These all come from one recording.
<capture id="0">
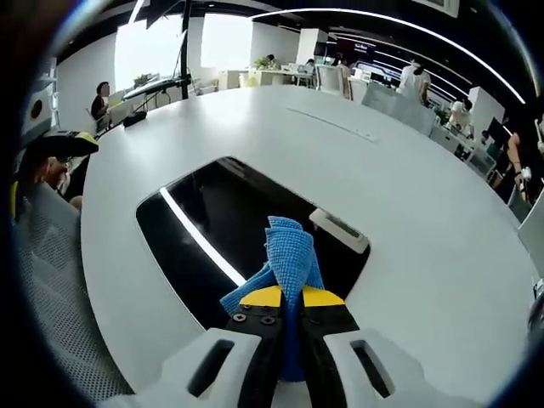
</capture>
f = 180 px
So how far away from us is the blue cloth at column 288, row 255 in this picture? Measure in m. 0.108 m.
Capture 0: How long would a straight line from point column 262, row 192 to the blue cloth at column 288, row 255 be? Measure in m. 0.109 m.
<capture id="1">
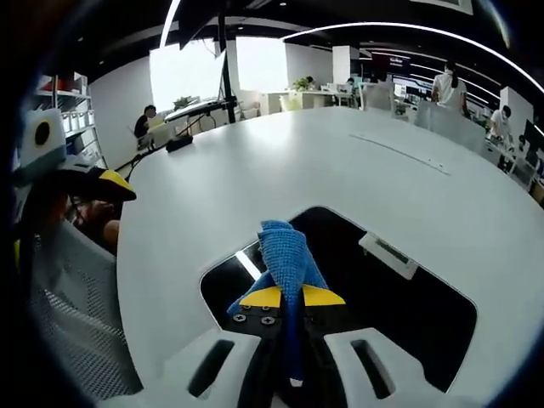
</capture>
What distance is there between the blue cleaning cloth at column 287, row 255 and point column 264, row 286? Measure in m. 0.031 m.
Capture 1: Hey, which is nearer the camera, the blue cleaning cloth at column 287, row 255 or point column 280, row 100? The blue cleaning cloth at column 287, row 255.
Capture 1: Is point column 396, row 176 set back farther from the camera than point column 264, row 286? Yes.
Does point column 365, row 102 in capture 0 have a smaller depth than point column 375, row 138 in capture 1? No.
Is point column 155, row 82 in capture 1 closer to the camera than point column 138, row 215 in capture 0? No.
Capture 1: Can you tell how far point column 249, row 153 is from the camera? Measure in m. 0.369 m.
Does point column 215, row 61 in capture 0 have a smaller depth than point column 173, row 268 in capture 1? No.
